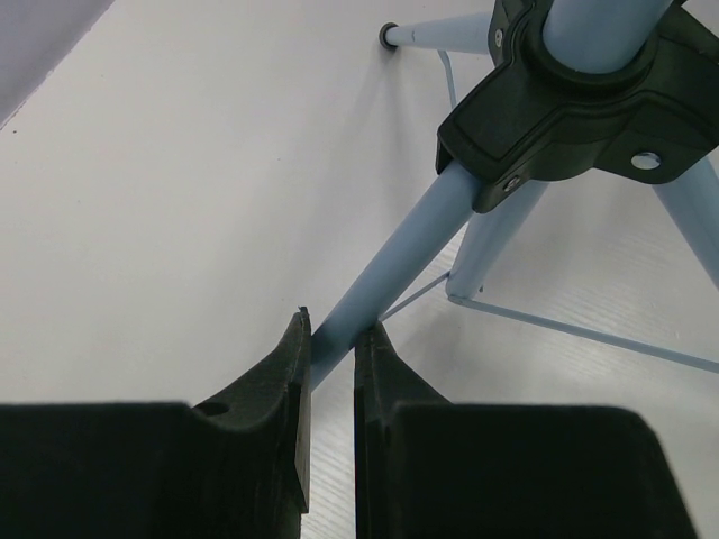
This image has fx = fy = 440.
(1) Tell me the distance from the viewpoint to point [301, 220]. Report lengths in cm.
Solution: 34.1 centimeters.
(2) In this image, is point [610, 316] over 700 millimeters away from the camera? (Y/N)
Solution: N.
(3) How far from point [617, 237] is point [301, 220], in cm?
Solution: 23.4 centimeters.
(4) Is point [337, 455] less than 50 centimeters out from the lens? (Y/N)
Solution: Y.
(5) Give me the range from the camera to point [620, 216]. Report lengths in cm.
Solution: 32.2 centimeters.
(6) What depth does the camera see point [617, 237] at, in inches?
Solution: 12.5 inches.
